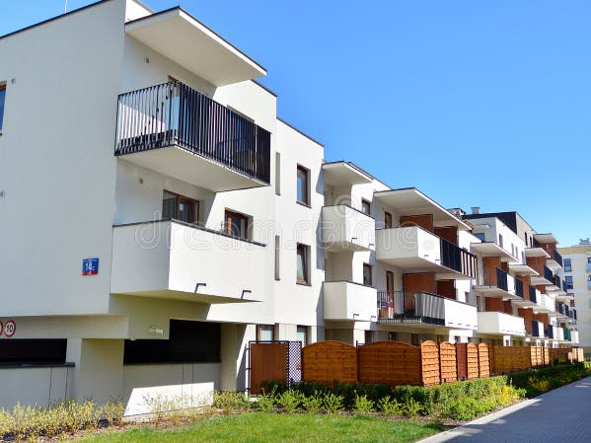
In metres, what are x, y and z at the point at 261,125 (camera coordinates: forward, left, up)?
(19.52, 1.05, 2.99)

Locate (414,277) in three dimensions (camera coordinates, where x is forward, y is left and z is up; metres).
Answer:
(31.60, -6.00, -2.83)

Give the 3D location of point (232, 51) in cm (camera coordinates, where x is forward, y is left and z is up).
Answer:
(1543, 156, 419)

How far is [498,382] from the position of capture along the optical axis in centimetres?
2086

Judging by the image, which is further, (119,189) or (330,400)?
(330,400)

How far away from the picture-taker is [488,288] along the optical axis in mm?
41490

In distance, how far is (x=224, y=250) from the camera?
14691mm

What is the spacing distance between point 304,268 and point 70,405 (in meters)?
11.7

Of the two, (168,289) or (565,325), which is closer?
(168,289)

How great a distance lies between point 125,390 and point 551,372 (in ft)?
77.6

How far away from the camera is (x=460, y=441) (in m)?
12.1

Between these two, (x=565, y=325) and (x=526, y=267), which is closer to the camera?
(x=526, y=267)

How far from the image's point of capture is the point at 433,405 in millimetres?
15950

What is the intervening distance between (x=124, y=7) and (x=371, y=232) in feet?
49.0

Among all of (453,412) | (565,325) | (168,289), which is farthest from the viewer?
(565,325)

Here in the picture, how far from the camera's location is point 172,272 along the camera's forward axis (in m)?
12.8

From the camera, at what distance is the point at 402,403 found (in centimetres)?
1615

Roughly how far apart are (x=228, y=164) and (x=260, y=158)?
1.68 m

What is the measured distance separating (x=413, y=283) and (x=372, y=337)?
5674 millimetres

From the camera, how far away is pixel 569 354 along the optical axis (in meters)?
46.2

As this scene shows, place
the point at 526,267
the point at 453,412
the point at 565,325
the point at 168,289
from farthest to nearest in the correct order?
the point at 565,325
the point at 526,267
the point at 453,412
the point at 168,289

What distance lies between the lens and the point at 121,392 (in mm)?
14460

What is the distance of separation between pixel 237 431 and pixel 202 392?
5.12 metres
